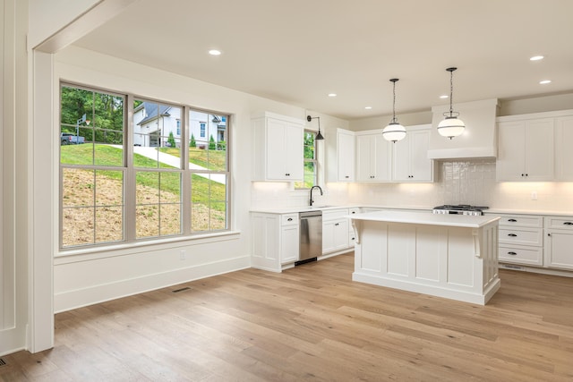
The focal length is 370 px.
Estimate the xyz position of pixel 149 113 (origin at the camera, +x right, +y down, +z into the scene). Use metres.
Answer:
(-1.69, -0.96, 4.54)

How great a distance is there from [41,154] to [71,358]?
1510mm

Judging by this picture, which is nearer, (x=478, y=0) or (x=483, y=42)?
(x=478, y=0)

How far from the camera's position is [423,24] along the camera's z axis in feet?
10.7

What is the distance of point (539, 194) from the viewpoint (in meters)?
5.93

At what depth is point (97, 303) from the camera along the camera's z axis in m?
3.87

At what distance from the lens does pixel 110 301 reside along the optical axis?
394 centimetres

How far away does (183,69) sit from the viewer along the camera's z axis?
14.9 ft

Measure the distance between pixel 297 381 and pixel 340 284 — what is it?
245 cm

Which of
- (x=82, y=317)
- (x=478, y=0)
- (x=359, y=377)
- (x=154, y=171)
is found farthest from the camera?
(x=154, y=171)

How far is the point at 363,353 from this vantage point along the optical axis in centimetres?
275

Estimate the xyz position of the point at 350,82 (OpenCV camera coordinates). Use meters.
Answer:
(0.89, -1.50, 5.13)

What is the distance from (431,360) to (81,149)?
12.6ft

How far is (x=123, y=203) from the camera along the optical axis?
14.1 feet

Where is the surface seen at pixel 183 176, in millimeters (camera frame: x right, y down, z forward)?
(-1369, -190, 4891)

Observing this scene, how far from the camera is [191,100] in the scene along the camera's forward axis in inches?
192

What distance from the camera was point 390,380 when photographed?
2363mm

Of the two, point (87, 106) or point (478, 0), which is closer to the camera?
point (478, 0)

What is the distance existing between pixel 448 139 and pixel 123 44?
16.8 ft

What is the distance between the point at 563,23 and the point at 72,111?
4757 millimetres

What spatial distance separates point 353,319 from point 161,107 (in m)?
3.39

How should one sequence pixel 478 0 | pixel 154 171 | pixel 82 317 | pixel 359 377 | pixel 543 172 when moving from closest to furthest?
1. pixel 359 377
2. pixel 478 0
3. pixel 82 317
4. pixel 154 171
5. pixel 543 172

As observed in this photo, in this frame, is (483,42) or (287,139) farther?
(287,139)
